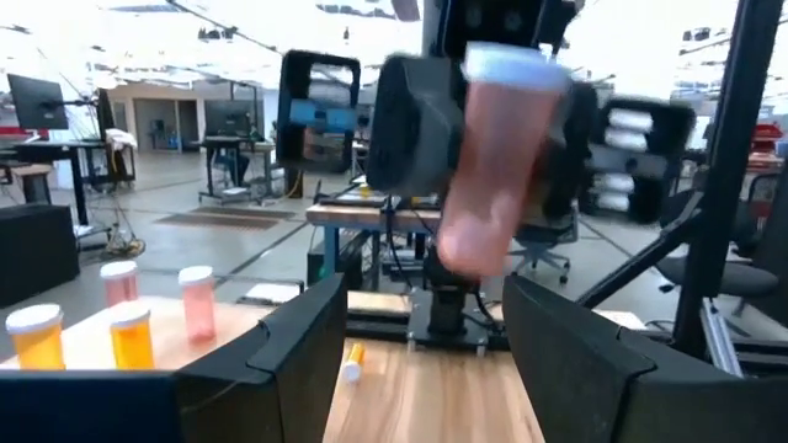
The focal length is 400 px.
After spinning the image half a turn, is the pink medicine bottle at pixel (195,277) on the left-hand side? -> No.
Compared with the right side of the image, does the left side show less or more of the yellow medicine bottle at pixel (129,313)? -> More.
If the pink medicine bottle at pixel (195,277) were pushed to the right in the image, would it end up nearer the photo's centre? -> Yes.
